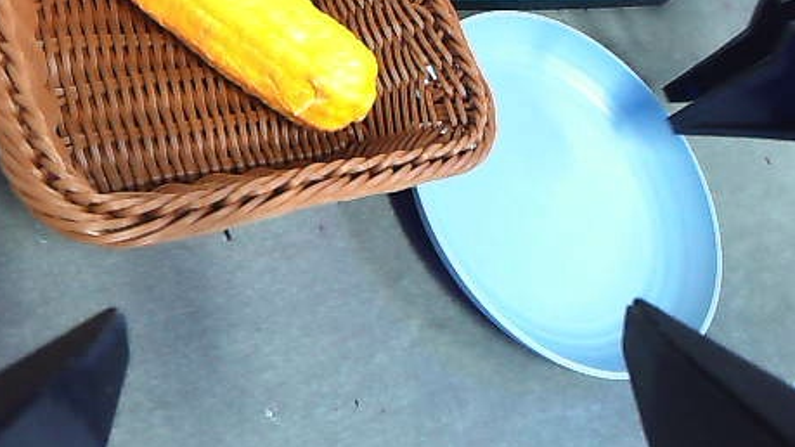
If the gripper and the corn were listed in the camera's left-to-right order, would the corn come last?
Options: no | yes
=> no
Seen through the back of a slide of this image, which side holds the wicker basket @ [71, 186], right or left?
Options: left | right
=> right
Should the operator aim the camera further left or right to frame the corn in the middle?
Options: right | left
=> left
